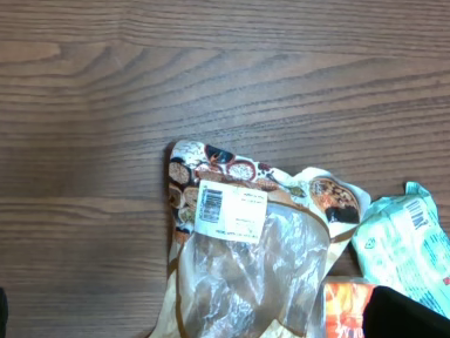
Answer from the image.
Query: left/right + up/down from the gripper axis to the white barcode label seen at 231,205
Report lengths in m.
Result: right by 0.035 m; down by 0.071 m
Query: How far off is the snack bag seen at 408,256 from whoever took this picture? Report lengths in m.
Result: 0.313 m
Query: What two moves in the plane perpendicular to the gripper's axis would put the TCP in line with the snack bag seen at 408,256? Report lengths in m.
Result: right by 0.188 m; down by 0.132 m
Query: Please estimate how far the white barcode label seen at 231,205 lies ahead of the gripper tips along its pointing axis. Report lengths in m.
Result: 0.160 m
